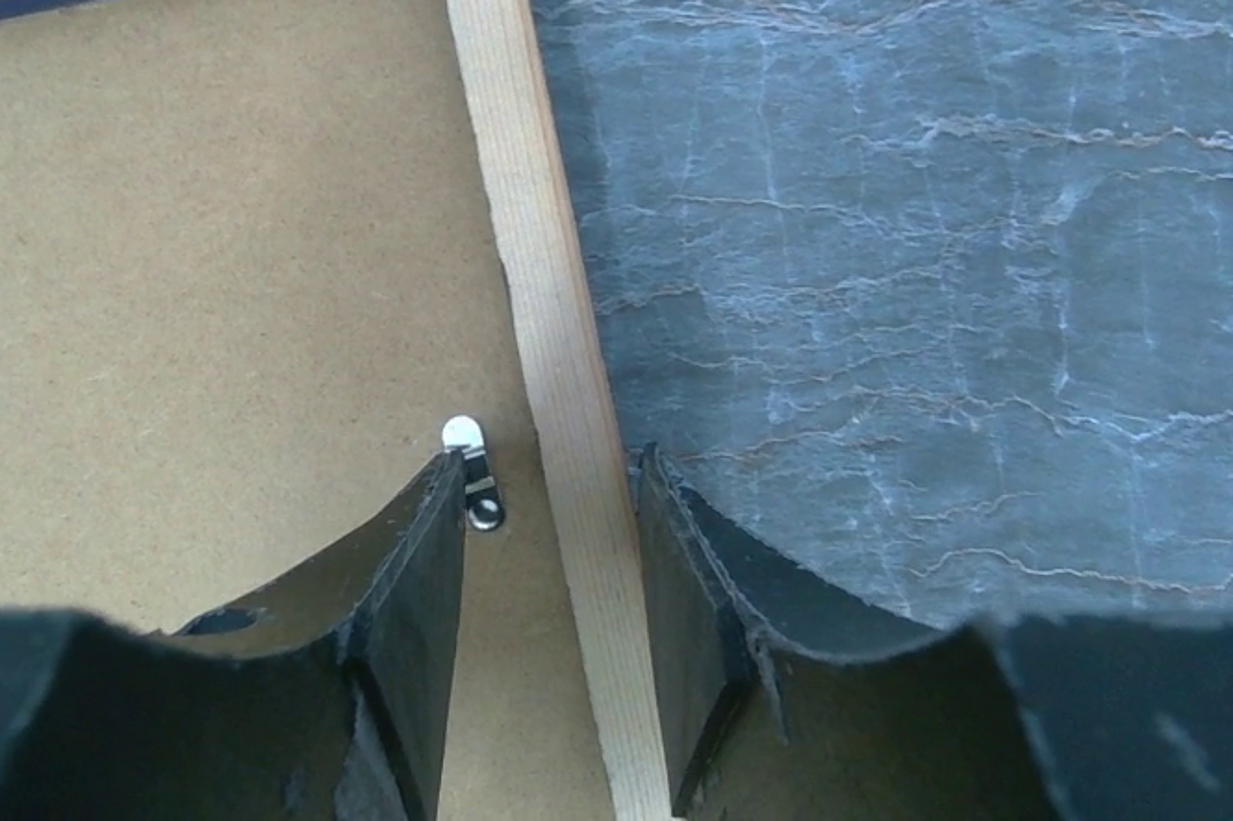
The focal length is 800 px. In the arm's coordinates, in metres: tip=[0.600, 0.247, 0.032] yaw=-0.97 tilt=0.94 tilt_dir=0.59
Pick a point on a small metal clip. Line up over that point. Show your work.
Small metal clip: at (464, 436)
Going straight down, the gripper lands at: (553, 469)
Offset right in the picture ≈ -0.018 m
Offset up in the picture ≈ 0.006 m
Picture right, in the arm's axes = (cos(yaw), sin(yaw)) = (cos(-0.97), sin(-0.97)) = (0.565, -0.825)
Picture up, in the arm's axes = (-sin(yaw), cos(yaw)) = (0.825, 0.565)
Move = offset right · picture right + offset up · picture up = -0.018 · (0.565, -0.825) + 0.006 · (0.825, 0.565) = (-0.005, 0.018) m
Target = tip + move = (0.600, 0.247) + (-0.005, 0.018) = (0.595, 0.265) m
Length of the move = √((-0.005)² + 0.018²) = 0.019 m
Lined up before the move (within 0.02 m)? 0.019 < 0.02, so yes
